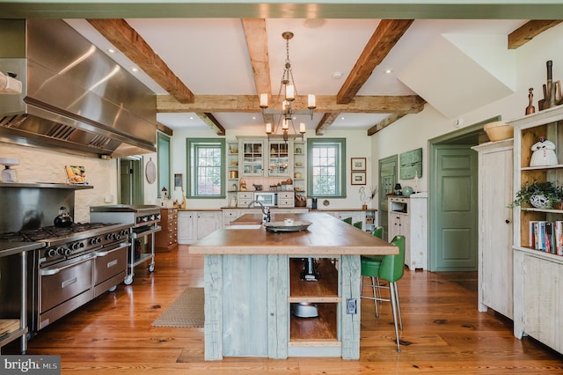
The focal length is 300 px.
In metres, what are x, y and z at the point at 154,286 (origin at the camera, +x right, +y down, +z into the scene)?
(-1.71, 1.33, 4.09)

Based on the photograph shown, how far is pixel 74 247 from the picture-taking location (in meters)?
2.92

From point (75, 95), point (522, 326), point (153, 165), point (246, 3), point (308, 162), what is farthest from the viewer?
point (308, 162)

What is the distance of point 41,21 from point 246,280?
2835 millimetres

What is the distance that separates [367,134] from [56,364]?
7.19 metres

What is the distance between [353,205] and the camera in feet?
25.3

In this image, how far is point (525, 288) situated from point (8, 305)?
13.9ft

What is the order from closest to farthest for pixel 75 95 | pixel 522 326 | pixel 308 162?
1. pixel 522 326
2. pixel 75 95
3. pixel 308 162

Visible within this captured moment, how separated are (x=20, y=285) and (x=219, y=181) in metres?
5.40

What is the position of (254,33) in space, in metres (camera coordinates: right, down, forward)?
(-0.25, -1.42, 2.79)

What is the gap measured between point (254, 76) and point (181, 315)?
2.84 metres

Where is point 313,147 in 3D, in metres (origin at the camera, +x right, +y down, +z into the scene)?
(0.82, -1.02, 7.72)

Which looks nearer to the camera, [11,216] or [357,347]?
[357,347]

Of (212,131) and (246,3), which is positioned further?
(212,131)

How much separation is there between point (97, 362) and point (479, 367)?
2851mm

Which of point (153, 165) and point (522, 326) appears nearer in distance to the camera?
point (522, 326)

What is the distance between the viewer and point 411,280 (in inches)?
172

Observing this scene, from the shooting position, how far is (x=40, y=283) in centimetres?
254

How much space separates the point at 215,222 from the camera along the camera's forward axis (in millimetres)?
7191

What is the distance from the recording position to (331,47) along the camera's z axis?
130 inches

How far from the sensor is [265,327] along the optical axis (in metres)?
2.32

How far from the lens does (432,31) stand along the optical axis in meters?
3.01

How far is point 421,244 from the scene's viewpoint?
4.93 m
